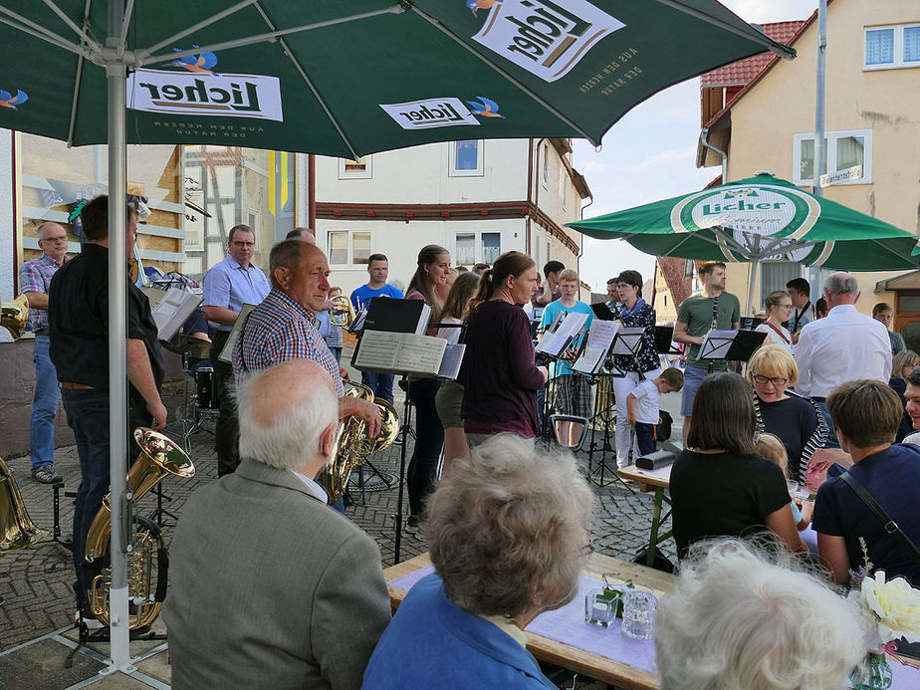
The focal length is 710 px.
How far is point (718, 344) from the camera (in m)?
6.344
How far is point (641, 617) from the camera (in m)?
2.129
